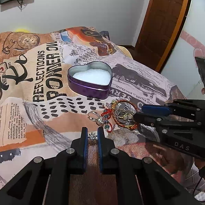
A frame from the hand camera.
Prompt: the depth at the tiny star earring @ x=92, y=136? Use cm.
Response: The camera is 15.2 cm from the tiny star earring @ x=92, y=136.

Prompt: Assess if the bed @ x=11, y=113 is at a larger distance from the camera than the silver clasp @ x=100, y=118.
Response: No

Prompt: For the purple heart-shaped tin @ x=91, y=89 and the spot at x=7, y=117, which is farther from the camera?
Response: It's the purple heart-shaped tin @ x=91, y=89.

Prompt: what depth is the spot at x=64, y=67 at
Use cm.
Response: 24.7 cm from the camera.

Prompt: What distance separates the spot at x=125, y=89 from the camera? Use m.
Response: The depth is 0.242 m.

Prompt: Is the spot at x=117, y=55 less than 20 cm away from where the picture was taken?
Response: No

